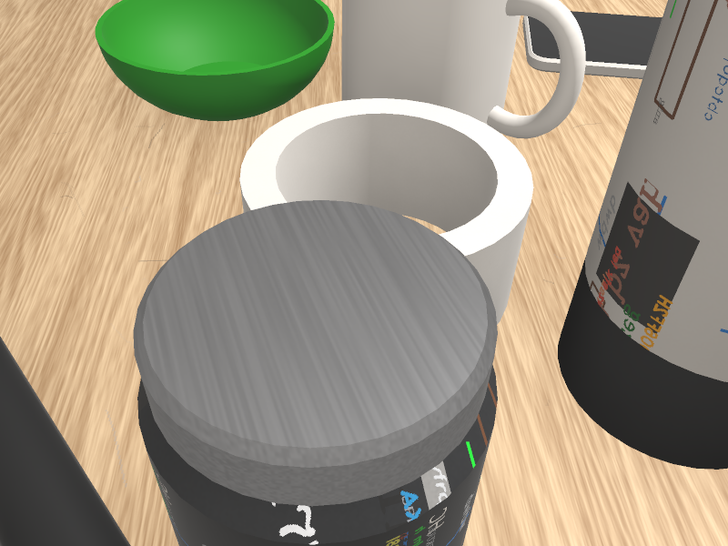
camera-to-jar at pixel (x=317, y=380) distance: 108 mm
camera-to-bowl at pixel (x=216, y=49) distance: 389 mm
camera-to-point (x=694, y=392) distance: 187 mm
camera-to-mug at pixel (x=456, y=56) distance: 280 mm
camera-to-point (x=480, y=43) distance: 279 mm
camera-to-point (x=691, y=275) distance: 167 mm
